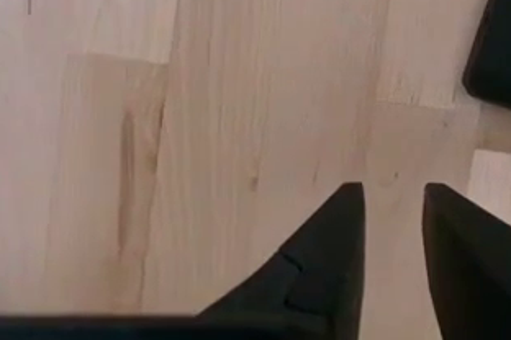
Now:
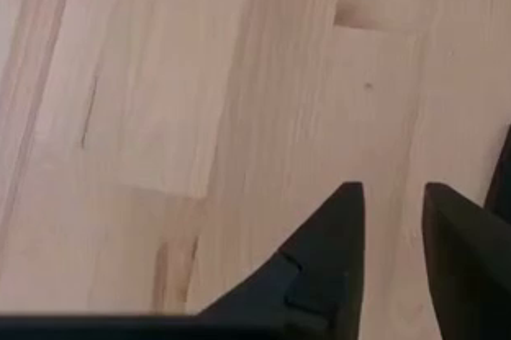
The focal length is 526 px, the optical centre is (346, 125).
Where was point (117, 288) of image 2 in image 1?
[83, 161]
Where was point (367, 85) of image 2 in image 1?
out of view
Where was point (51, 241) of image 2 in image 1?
[7, 115]
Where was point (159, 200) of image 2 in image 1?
[119, 67]
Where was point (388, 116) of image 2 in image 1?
out of view
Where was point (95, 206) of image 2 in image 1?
[50, 77]
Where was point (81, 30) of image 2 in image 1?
out of view
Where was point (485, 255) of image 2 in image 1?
on the gripper
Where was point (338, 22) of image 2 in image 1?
out of view
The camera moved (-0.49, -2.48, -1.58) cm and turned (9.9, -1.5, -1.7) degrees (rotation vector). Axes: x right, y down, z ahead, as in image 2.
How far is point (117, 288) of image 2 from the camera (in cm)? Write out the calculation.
Match in image 1: (83, 161)
Lens distortion: small
Without the rotation = (83, 161) rotated by (-9.9, 1.5, 1.7) degrees = (91, 245)
Shift in y = 245 − 288 = -43 px
Pixels from centre = 245 − 125 = 120 px
Depth = (focal length × move down − pixels from centre × move ahead) ÷ shift = (526 × (-2.48) − 120 × (-1.58)) ÷ (-43) = (-1304.48 − (-189.6)) ÷ (-43) = -1114.88 ÷ (-43) = 25.9 cm
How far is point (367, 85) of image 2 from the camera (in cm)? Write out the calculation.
Match in image 1: out of view, so can't triangulate
Depth ≈ 26.3 cm
